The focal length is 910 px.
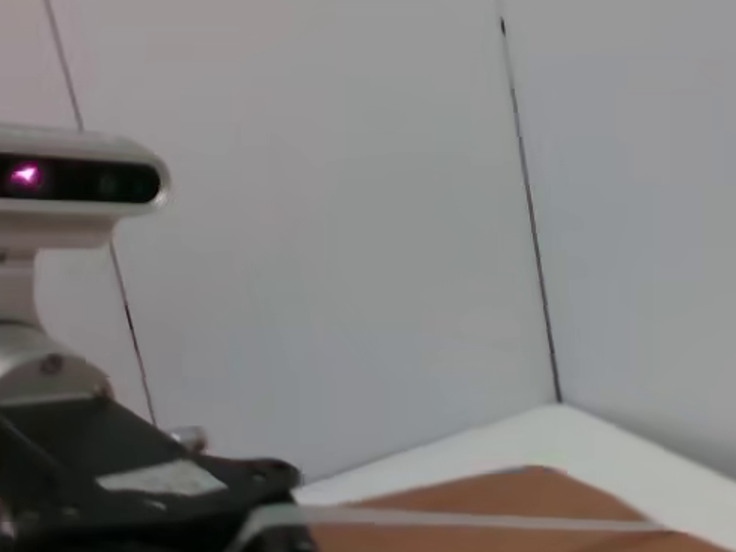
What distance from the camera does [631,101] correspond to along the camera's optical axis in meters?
0.774

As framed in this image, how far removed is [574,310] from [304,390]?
0.915 ft

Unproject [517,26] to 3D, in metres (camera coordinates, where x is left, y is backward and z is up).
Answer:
(-0.143, -0.883, 0.241)

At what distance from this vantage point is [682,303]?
2.560ft

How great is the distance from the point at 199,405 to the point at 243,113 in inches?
10.49

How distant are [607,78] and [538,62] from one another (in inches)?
3.65

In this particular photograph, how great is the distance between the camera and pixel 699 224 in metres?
0.742

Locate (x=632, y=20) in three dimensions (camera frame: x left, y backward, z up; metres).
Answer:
(-0.215, -0.750, 0.208)

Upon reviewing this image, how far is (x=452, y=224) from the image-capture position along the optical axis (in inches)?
35.49

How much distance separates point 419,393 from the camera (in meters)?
0.912

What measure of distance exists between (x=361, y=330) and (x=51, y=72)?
0.363 meters

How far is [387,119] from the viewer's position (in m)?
0.860

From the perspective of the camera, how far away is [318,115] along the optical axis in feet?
2.733

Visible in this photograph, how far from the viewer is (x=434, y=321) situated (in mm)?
909

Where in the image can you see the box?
(523, 545)
